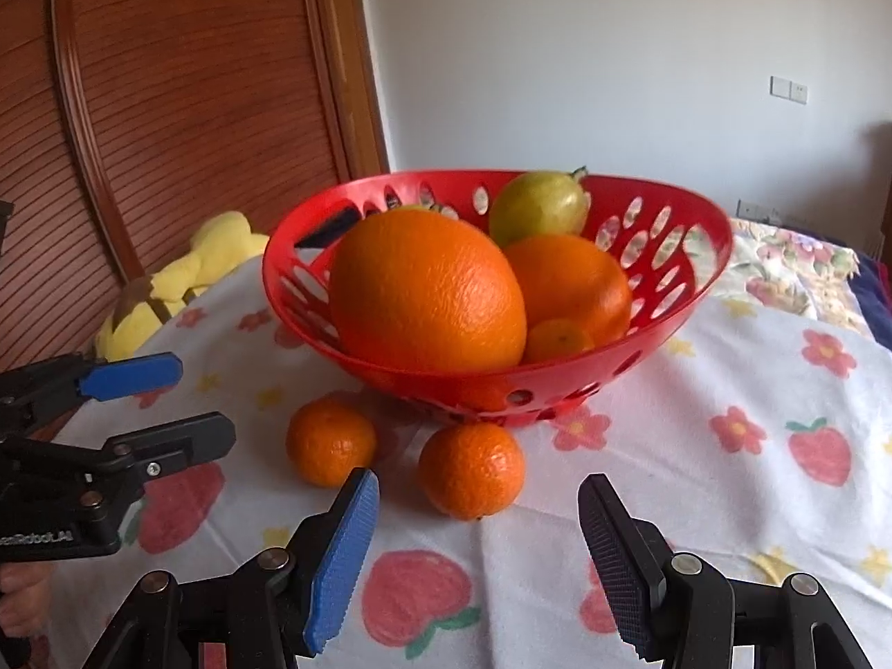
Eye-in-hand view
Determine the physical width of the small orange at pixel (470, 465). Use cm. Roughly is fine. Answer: 4
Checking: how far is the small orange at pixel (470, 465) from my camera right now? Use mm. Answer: 165
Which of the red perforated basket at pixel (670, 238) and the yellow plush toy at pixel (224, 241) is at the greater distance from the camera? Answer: yellow plush toy
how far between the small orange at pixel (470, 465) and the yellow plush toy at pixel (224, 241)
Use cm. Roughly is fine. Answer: 62
